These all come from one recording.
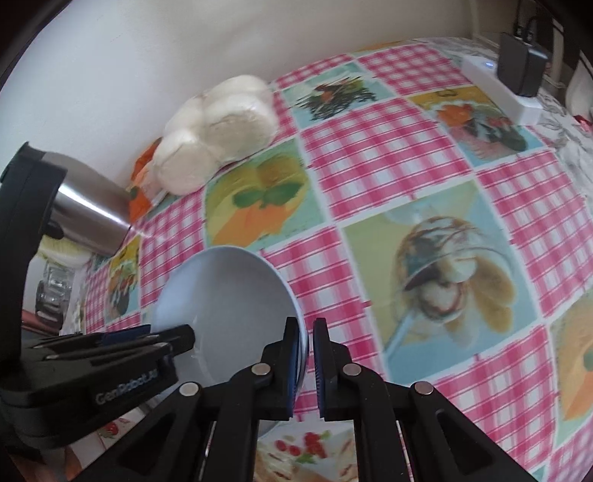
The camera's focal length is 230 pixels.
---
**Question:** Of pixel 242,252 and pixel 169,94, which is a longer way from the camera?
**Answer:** Pixel 169,94.

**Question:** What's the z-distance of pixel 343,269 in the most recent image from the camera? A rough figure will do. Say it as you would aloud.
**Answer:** Six inches.

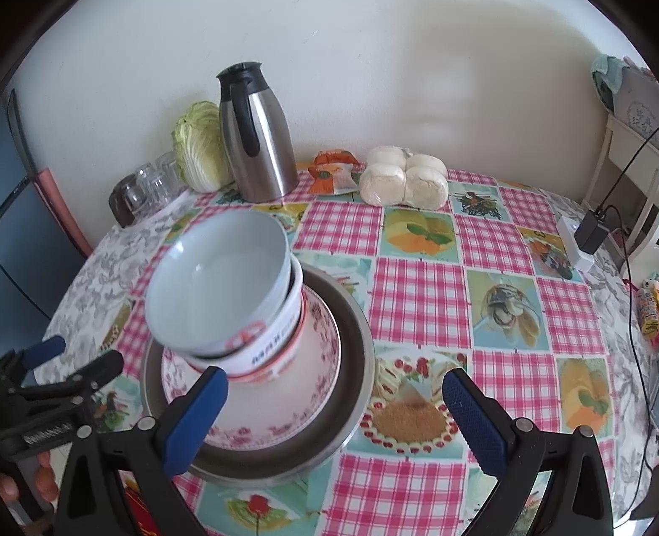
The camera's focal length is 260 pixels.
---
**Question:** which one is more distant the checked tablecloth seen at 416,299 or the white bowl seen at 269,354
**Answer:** The checked tablecloth.

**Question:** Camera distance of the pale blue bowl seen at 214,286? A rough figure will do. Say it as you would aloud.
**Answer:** Seven inches.

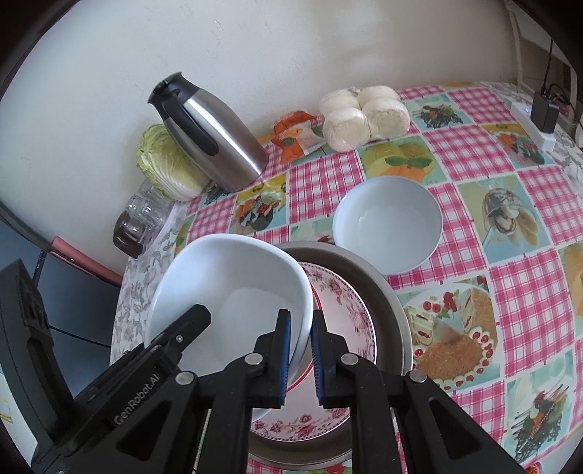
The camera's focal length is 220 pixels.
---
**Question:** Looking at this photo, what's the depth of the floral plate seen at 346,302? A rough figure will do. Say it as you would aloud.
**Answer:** Eight inches.

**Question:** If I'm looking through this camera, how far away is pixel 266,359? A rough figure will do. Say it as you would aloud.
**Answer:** Three inches.

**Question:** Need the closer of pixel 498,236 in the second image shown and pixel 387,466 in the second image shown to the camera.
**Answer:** Pixel 387,466 in the second image shown.

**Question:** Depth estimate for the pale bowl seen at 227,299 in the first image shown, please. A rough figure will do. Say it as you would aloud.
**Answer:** Six inches.

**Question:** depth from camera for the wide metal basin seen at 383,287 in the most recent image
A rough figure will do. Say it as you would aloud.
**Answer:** Seven inches.

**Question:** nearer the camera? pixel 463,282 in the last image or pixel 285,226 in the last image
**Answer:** Pixel 463,282 in the last image.

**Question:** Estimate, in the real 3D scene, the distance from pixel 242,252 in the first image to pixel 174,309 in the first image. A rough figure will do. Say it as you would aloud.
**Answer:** Three inches.

